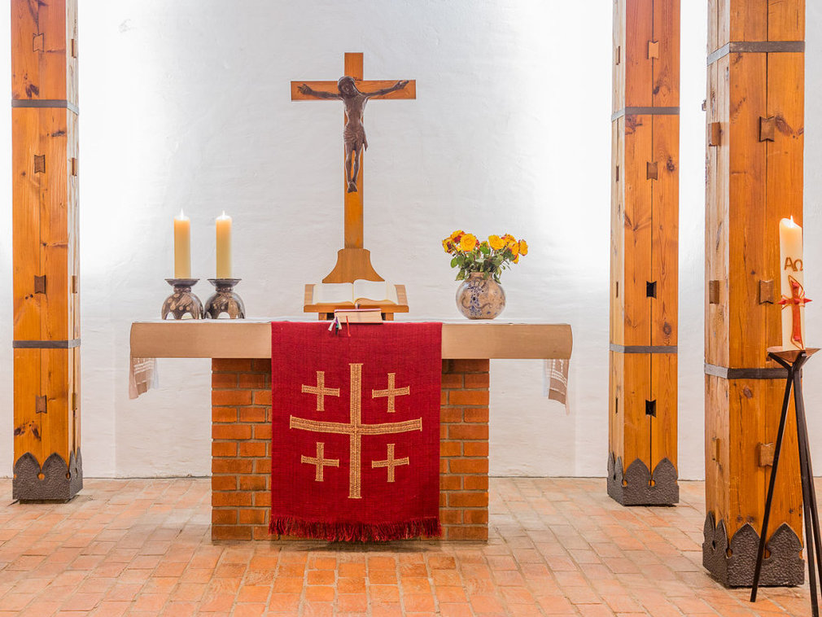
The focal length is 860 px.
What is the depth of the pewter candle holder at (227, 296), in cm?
402.0
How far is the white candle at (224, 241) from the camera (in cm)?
401.2
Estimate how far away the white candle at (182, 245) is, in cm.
399.4
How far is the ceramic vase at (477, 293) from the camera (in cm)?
391.8
